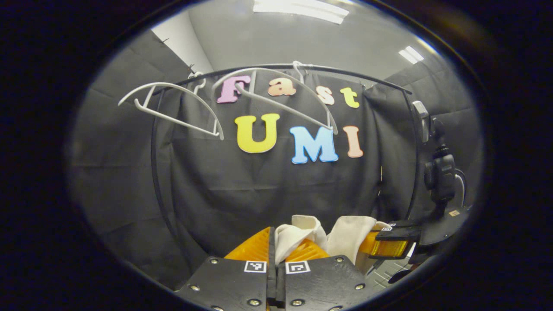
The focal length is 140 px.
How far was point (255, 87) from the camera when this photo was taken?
3.321ft

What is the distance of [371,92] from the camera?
1000mm

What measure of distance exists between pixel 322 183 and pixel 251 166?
466 mm

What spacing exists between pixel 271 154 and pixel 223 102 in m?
0.624

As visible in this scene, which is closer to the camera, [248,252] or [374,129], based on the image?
[248,252]

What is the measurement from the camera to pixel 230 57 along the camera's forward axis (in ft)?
5.608

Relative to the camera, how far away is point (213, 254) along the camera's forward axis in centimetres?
73.3

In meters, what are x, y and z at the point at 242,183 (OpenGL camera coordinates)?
(-0.211, -0.194, -0.836)

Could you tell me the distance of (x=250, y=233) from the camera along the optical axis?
2.538 feet

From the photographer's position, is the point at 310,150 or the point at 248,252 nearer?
the point at 248,252

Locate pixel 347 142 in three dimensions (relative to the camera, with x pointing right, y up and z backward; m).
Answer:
(0.511, 0.112, -0.891)

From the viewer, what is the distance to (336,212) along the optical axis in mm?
788

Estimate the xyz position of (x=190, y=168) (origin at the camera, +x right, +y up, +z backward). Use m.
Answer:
(-0.585, -0.091, -0.821)

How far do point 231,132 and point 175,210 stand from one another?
2.578 feet

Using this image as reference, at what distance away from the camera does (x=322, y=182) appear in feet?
2.738

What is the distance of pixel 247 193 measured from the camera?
0.824 m

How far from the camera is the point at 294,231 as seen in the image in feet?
0.375

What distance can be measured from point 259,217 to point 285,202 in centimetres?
20.1

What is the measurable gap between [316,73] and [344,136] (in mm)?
757

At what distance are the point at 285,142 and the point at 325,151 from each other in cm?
27.6
